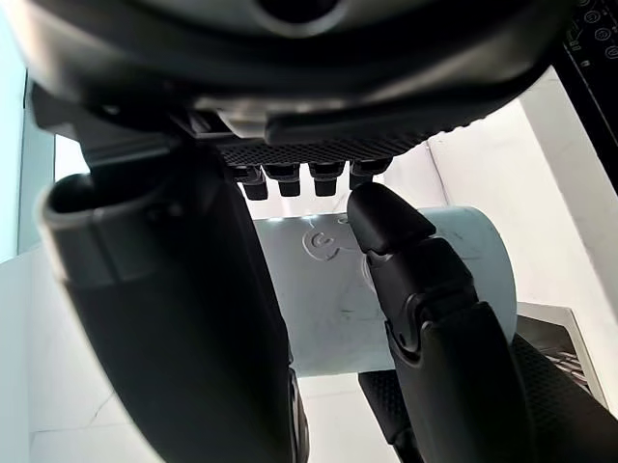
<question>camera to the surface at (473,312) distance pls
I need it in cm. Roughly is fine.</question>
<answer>7 centimeters.</answer>
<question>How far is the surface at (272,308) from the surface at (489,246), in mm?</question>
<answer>84 millimeters.</answer>
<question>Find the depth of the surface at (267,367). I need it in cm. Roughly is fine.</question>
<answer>6 centimeters.</answer>
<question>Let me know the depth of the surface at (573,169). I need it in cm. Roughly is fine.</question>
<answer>26 centimeters.</answer>
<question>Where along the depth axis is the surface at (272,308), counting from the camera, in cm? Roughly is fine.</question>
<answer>7 centimeters.</answer>
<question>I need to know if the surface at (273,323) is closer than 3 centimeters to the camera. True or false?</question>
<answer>False.</answer>
